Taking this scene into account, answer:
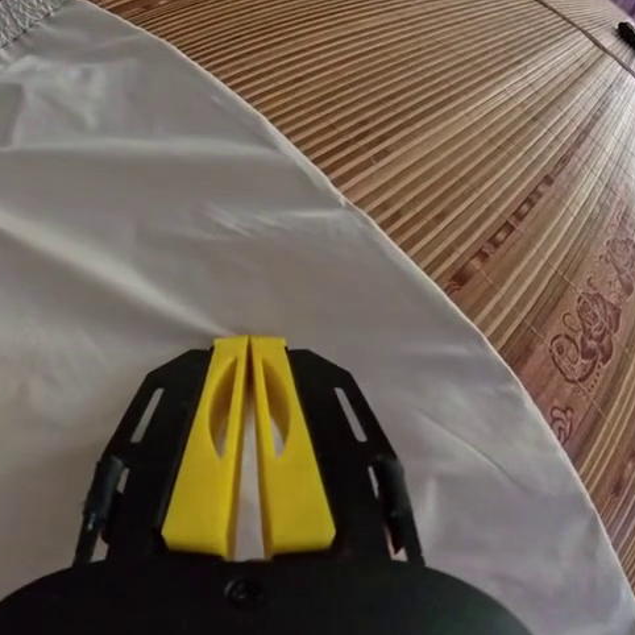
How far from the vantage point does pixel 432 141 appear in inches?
21.04

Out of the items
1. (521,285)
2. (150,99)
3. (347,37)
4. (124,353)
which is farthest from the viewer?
(347,37)

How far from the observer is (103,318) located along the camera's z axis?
0.311 meters

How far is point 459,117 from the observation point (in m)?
0.570

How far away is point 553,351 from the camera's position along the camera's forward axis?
17.36 inches

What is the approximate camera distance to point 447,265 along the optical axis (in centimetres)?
45.5

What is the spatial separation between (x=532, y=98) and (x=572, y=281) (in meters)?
0.439

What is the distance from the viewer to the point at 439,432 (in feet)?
1.072

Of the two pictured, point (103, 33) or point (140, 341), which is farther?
point (103, 33)

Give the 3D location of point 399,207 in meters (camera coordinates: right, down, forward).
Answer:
(0.110, -0.140, 0.473)

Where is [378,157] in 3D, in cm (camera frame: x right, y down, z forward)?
(9.2, -22.1, 49.8)

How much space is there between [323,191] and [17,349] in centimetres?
34.8

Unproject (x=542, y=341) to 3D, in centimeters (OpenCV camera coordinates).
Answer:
(28.9, 3.3, 44.2)

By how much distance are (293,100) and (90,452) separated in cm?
53.5

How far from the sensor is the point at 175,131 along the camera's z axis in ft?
1.206

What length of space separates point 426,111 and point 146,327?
54.4cm

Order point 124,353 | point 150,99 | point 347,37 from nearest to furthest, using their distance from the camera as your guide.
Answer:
point 124,353 → point 150,99 → point 347,37

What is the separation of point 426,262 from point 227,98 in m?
0.307

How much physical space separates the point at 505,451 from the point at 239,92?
57.4cm

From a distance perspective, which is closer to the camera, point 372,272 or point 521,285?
point 372,272

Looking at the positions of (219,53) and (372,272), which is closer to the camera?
(372,272)

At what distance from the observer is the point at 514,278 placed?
18.51 inches

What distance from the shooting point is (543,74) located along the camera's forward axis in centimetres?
70.6
